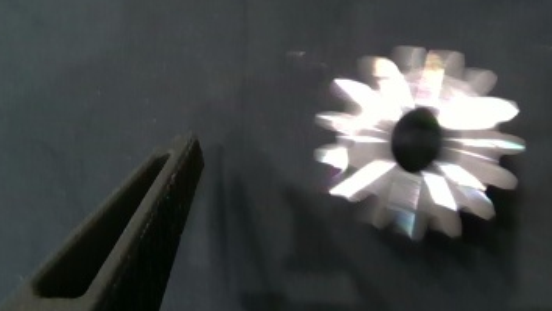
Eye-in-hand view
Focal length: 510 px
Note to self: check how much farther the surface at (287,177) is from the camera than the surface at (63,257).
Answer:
My estimate is 48 millimeters.
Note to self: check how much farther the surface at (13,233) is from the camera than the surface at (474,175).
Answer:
My estimate is 47 millimeters.
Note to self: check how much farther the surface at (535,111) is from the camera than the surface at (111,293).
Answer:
My estimate is 43 millimeters.
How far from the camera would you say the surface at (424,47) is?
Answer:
Maybe 131 millimeters.
